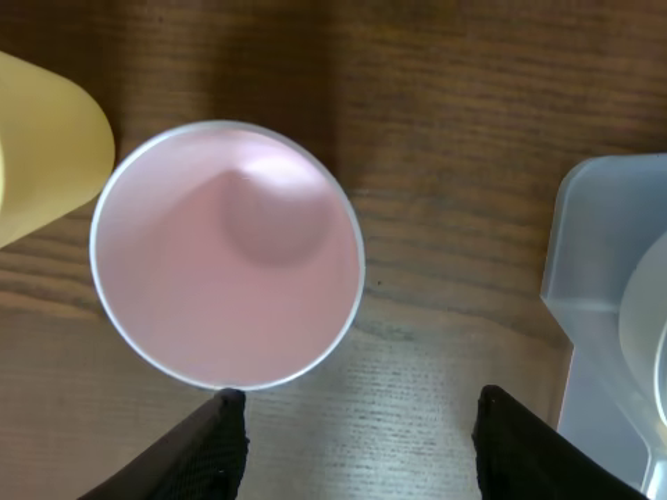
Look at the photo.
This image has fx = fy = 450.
Tell me the horizontal and vertical moves to align the end effector with the yellow cup at (x=9, y=153).
3.6in left / 1.7in up.

What's the camera depth reading for the yellow cup at (x=9, y=153)?
4.7in.

